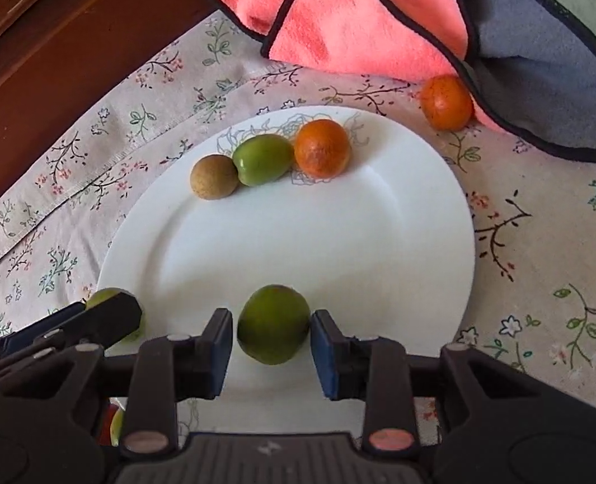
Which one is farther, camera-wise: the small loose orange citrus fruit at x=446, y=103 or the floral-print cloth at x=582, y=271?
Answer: the small loose orange citrus fruit
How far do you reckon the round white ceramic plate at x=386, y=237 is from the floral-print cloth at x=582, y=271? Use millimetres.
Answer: 95mm
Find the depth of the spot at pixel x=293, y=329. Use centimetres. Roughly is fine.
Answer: 14cm
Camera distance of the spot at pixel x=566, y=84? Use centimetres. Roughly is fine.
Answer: 18cm
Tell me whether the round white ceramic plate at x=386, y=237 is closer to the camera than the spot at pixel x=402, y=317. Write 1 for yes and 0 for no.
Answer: 0
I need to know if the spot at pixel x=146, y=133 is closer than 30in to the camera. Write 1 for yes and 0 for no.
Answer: 1
